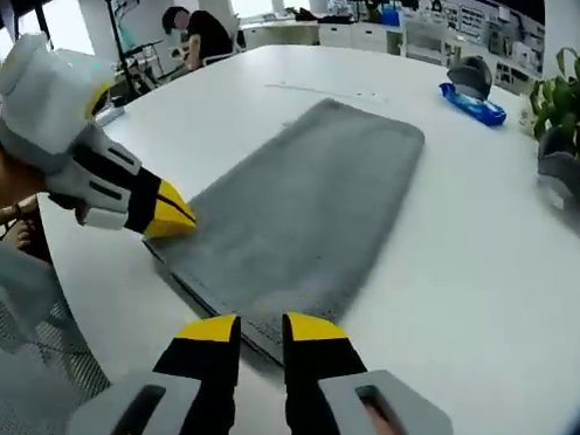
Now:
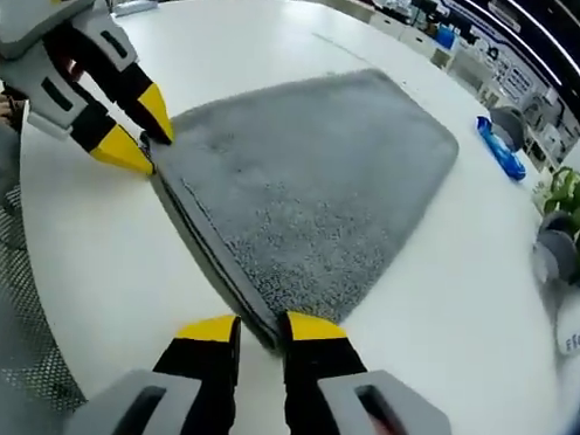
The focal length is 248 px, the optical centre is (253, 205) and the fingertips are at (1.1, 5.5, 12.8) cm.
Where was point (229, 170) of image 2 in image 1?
[219, 252]
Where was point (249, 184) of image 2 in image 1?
[236, 259]
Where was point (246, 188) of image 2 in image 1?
[234, 263]
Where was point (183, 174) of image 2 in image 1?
[184, 266]
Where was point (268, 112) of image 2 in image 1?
[240, 190]
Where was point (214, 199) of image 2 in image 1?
[211, 278]
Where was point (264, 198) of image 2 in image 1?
[250, 266]
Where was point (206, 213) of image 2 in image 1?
[210, 290]
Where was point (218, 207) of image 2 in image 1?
[215, 283]
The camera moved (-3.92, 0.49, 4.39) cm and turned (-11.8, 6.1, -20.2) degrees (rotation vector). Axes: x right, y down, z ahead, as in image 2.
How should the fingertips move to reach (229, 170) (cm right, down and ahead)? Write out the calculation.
Same point in image 1: (219, 252)
Lens distortion: small
Without the rotation = (219, 252) rotated by (11.8, -6.1, 20.2) degrees = (187, 182)
Disparity in x = 187 − 229 = -42 px
Pixels from centre = 187 − 253 = -66 px
Depth = (focal length × move right − pixels from centre × move ahead) ÷ disparity = (248 × (-3.92) − (-66) × 4.39) ÷ (-42) = (-972.16 − (-289.74)) ÷ (-42) = -682.42 ÷ (-42) = 16.2 cm
Right of the camera = (x − centre x) × depth ÷ focal length = (229 − 253) × 16.2 ÷ 248 = -1.6 cm
Down from the camera = (y − centre y) × depth ÷ focal length = (170 − 205) × 16.2 ÷ 248 = -2.3 cm
Offset = (right, down, depth) − fingertips = (-1.6, -2.3, 16.2) − (1.1, 5.5, 12.8) = (-2.7, -7.8, 3.4) cm
Between the fingers? no
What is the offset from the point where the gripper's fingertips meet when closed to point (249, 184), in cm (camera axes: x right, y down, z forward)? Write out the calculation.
Same point in image 1: (236, 259)
Lens distortion: small
Without the rotation = (236, 259) rotated by (11.8, -6.1, 20.2) degrees = (201, 195)
Disparity in x = 201 − 249 = -48 px
Pixels from centre = 201 − 253 = -52 px
Depth = (focal length × move right − pixels from centre × move ahead) ÷ disparity = (248 × (-3.92) − (-52) × 4.39) ÷ (-48) = (-972.16 − (-228.28)) ÷ (-48) = -743.88 ÷ (-48) = 15.5 cm
Right of the camera = (x − centre x) × depth ÷ focal length = (249 − 253) × 15.5 ÷ 248 = -0.2 cm
Down from the camera = (y − centre y) × depth ÷ focal length = (184 − 205) × 15.5 ÷ 248 = -1.3 cm
Offset = (right, down, depth) − fingertips = (-0.2, -1.3, 15.5) − (1.1, 5.5, 12.8) = (-1.3, -6.8, 2.7) cm
Between the fingers? no
